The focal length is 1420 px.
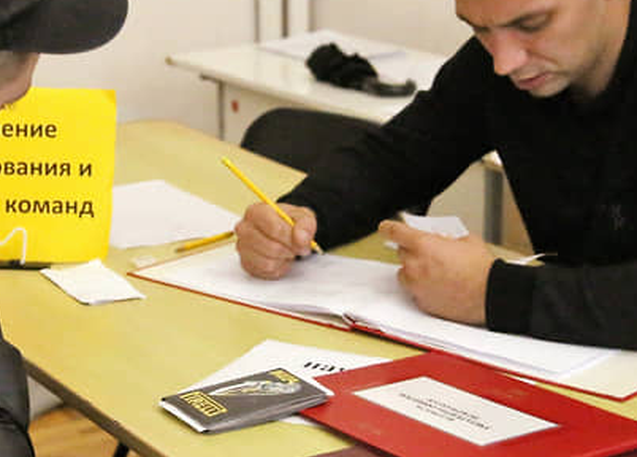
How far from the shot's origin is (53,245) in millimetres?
2110

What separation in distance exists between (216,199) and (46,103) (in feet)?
1.34

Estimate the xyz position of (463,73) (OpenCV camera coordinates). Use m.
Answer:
(0.23, -0.25, 2.29)

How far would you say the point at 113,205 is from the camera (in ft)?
7.73

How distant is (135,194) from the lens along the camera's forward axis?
7.96ft

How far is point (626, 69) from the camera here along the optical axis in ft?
6.54

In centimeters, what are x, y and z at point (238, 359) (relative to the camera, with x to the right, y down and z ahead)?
(-10, 16, 172)

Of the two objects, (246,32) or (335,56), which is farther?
(246,32)

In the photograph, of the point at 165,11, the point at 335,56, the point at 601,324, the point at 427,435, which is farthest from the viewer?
the point at 165,11

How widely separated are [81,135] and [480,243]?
64 cm

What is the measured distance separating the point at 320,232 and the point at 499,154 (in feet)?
1.04

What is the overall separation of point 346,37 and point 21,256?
1947mm

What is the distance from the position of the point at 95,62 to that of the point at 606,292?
99.0 inches

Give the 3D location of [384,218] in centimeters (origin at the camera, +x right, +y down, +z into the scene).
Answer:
(10, -2, 227)

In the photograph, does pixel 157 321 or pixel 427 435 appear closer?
pixel 427 435

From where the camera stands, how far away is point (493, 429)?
1.47 m

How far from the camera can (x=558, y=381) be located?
5.40ft

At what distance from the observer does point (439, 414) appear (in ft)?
4.96

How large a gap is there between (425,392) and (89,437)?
82.2 inches

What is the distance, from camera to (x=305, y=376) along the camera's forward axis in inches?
64.7

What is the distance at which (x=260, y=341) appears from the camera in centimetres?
178

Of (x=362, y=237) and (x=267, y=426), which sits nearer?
(x=267, y=426)

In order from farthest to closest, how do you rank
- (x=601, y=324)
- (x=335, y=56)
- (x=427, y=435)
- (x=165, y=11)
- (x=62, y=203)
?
(x=165, y=11) > (x=335, y=56) > (x=62, y=203) > (x=601, y=324) > (x=427, y=435)
